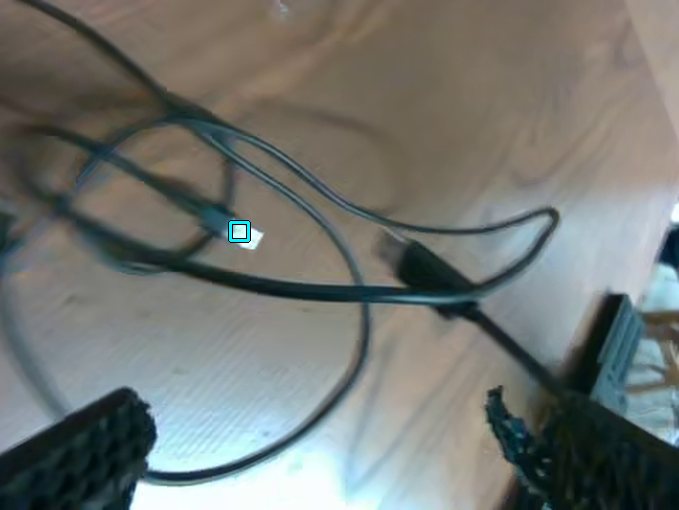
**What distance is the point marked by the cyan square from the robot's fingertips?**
Around 19.9 cm, I'd say.

